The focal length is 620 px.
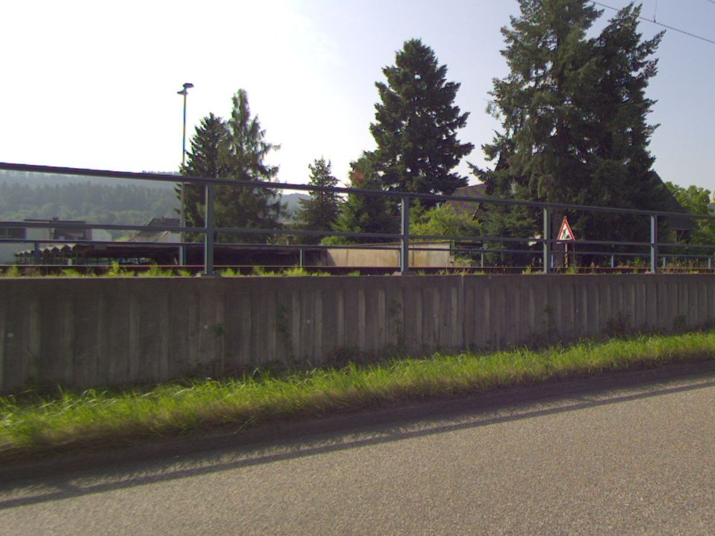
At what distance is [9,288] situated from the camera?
5.80 metres

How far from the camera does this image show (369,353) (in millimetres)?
7318

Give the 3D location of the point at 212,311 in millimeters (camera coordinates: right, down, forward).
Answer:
(-1463, 421, 6540)

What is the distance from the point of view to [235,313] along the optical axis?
6.62 meters

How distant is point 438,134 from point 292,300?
65.8 meters

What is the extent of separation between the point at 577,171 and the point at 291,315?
26.4 meters

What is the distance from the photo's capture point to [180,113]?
76.4ft

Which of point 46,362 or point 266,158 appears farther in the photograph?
point 266,158

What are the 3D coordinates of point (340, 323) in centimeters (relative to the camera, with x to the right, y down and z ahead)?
(-18, 61, 721)

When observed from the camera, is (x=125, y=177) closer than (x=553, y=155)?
Yes

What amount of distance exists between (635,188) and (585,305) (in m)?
28.0

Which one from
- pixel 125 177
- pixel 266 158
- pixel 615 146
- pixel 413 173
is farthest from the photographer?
pixel 266 158

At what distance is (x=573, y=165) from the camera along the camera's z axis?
30.5 metres

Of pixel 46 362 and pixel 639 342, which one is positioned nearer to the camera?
pixel 46 362

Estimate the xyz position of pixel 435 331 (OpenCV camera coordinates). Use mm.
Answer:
(1002, 770, 7732)

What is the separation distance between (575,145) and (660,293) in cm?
2695

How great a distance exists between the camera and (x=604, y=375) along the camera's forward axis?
6852 mm

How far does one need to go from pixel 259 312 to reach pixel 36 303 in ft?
6.60

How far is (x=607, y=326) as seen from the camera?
354 inches

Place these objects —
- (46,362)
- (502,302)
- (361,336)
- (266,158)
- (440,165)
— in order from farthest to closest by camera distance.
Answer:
(266,158) → (440,165) → (502,302) → (361,336) → (46,362)

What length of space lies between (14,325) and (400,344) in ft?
12.9

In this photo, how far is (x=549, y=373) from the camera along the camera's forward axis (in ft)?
21.7

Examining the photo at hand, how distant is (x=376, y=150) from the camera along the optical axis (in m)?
66.9
